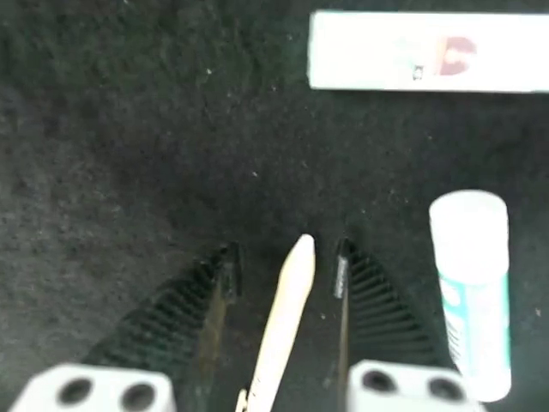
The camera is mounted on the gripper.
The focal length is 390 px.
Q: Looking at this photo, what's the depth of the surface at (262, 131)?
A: 12.5 cm.
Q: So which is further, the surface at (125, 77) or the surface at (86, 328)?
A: The surface at (86, 328).
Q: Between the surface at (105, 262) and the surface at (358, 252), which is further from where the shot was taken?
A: The surface at (105, 262).
